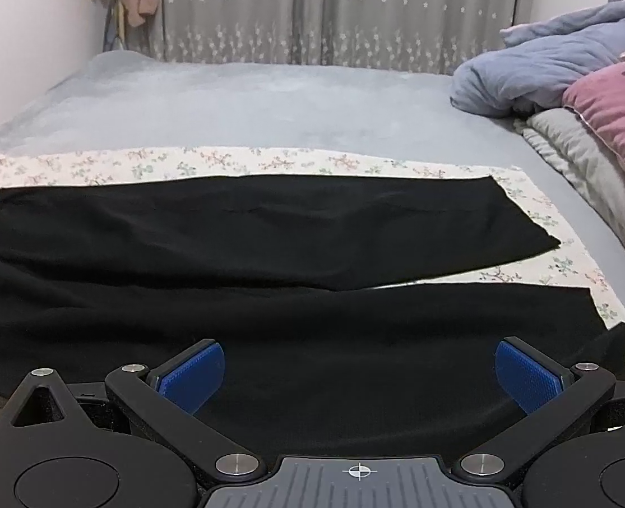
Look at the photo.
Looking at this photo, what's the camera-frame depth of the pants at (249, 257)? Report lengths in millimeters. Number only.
447
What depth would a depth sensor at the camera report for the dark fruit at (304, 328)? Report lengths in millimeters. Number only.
no dark fruit in this image
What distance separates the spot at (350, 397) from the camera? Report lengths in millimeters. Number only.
319
